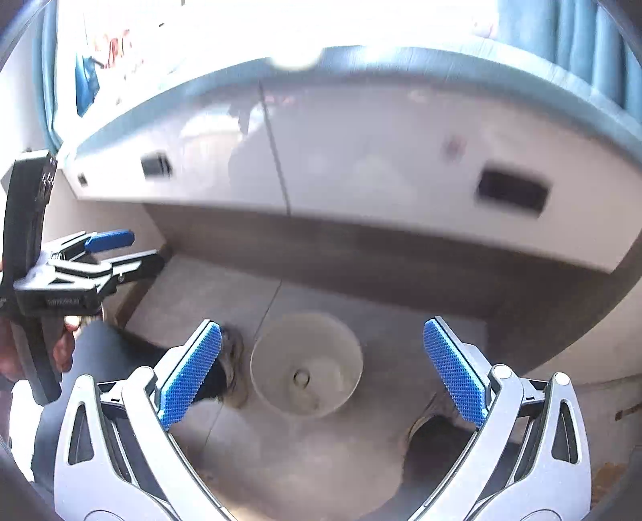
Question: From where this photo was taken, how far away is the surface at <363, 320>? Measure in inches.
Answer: 32

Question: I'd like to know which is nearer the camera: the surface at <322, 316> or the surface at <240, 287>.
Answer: surface at <322, 316>

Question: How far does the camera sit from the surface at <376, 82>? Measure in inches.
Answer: 6

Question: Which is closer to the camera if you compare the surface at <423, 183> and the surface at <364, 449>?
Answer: surface at <423, 183>

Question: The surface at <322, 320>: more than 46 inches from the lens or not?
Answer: no

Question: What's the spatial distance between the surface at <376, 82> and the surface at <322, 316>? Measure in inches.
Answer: 19

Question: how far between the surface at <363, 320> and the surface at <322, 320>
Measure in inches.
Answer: 12

